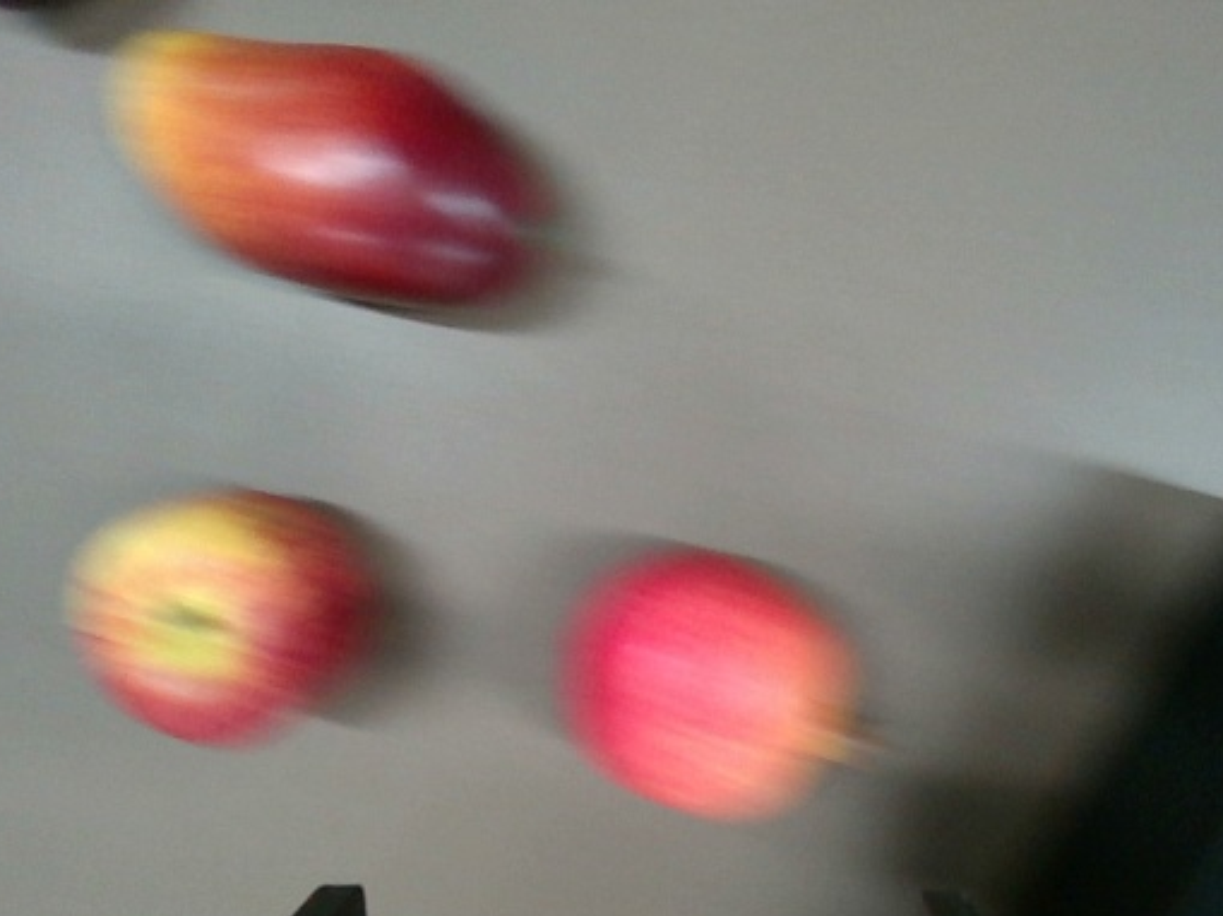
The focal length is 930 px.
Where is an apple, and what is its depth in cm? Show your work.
Pixel: (215, 614)
Edges: (171, 502), (284, 716)
Size in pixels = sqrt((284 - 171)^2 + (716 - 502)^2) = 242 px
Real size ≈ 6.7 cm
Depth = focal length * real size / size in pixels = 930 * 6.7 / 242 = 25.7 cm
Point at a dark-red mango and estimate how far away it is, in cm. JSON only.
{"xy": [320, 169], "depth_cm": 23.8}
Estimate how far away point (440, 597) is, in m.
0.31
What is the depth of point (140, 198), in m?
0.29
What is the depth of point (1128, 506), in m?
0.30
